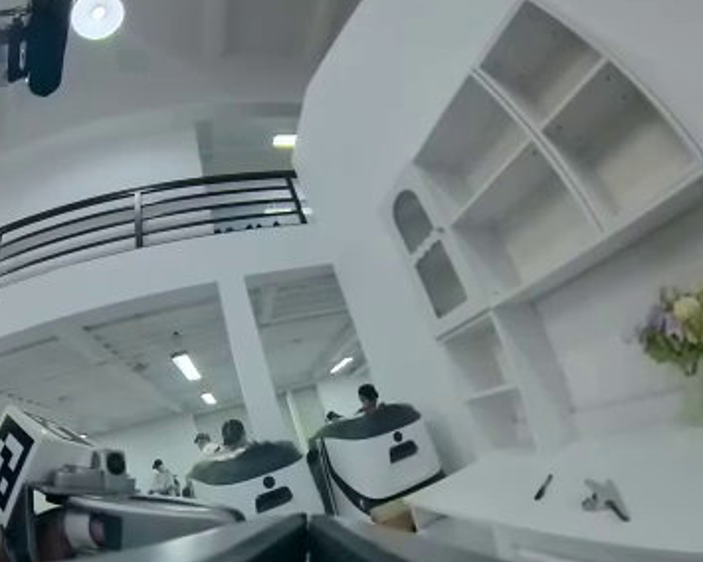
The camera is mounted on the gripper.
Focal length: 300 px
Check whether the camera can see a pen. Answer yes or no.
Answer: Yes
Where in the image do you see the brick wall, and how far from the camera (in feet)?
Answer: Brick wall not visible
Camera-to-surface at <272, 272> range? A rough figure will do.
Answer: 8 ft
